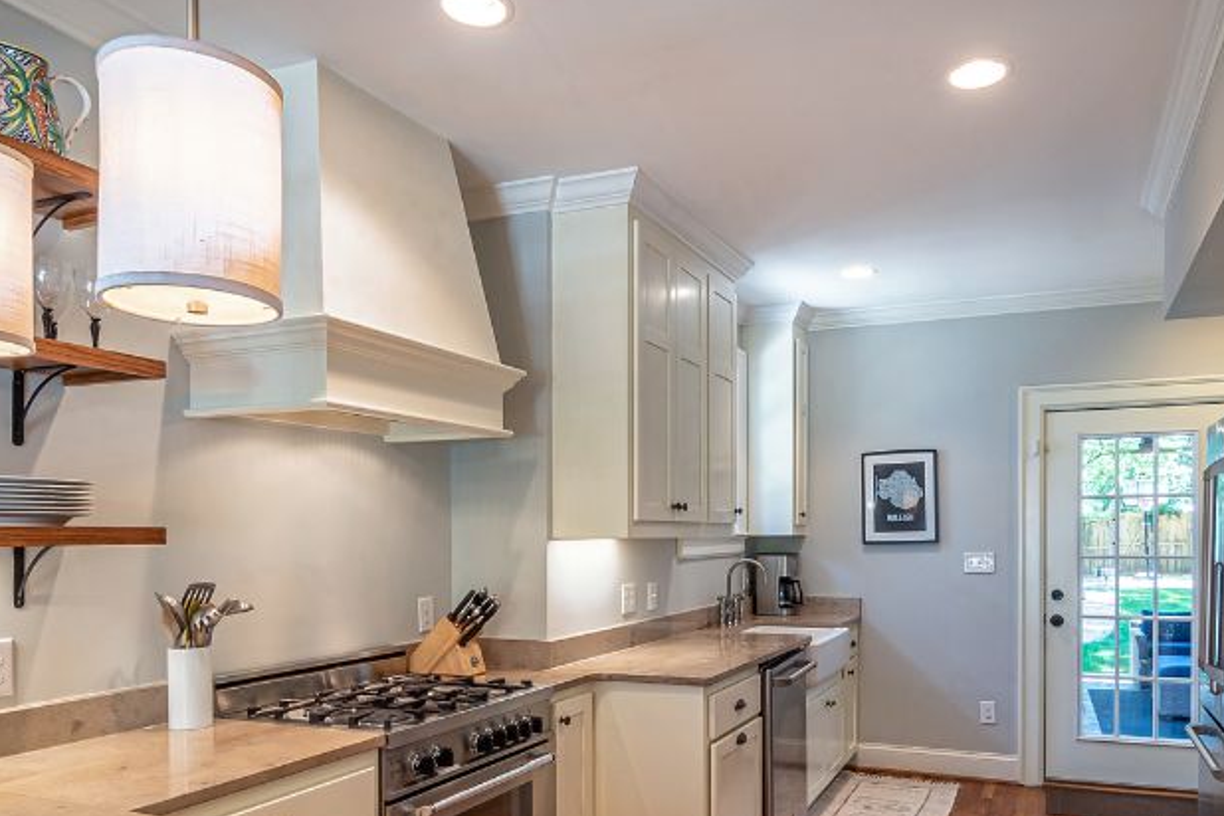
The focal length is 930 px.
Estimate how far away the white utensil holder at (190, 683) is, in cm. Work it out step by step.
Endpoints: (190, 647), (190, 730)
Actual span ≈ 19.9 cm
Span in pixels = 730 − 647 = 83 px
Depth = focal length × actual span ÷ span in pixels = 930 × 19.9 ÷ 83 = 223.0 cm
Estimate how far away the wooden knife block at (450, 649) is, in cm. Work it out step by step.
Endpoints: (408, 661), (485, 661)
Actual span ≈ 25.8 cm
Span in pixels = 485 − 408 = 77 px
Depth = focal length × actual span ÷ span in pixels = 930 × 25.8 ÷ 77 = 311.6 cm
